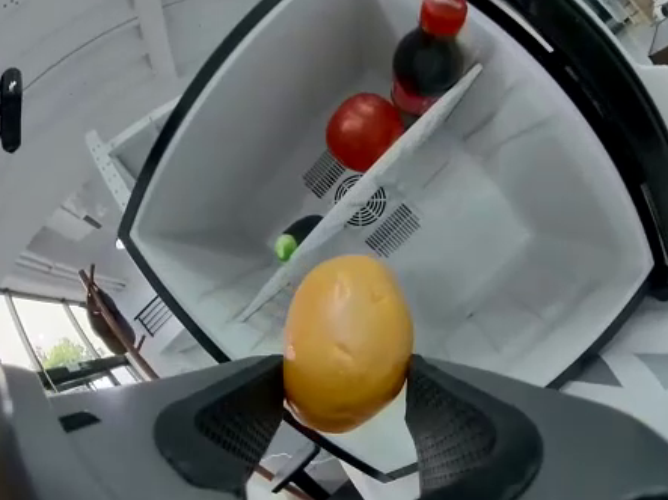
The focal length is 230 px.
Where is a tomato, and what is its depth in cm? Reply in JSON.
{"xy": [365, 130], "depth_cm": 19.3}
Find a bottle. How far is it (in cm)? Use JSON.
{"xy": [427, 45], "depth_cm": 13.1}
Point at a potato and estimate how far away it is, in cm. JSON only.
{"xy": [347, 342], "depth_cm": 8.0}
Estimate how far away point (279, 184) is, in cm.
37.3
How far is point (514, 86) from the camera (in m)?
0.145
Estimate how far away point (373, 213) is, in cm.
35.6
